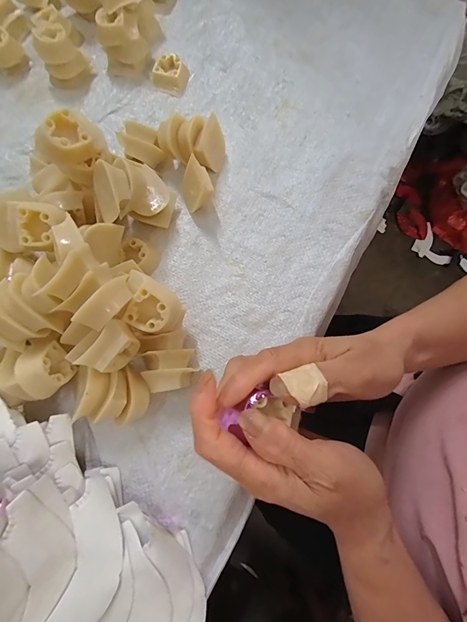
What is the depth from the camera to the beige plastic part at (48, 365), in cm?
24.9
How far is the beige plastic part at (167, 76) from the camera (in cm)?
36.7
